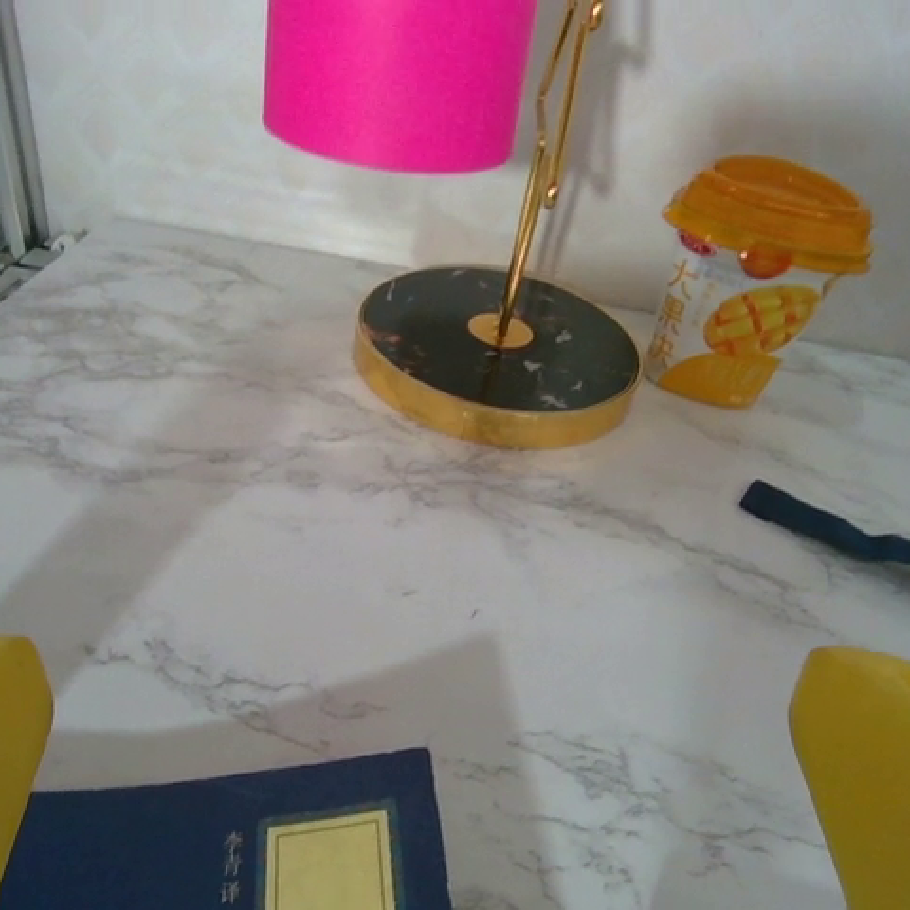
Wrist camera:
Is the gap between the fingertips and the navy booklet @ column 245, row 844 smaller than 8 inches? Answer yes or no.

Yes

Lateral offset direction of the dark strap @ column 880, row 550 relative to the TCP: left or right?

right

How far must the end effector move forward until its tips are level with the dark strap @ column 880, row 550, in inches? Just the number.

7.6

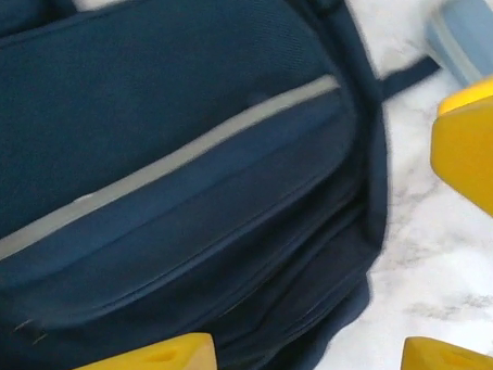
Is the gap between the fingertips and the grey-blue pencil case @ column 475, row 38 smaller than 8.2 inches? Answer yes or no.

No

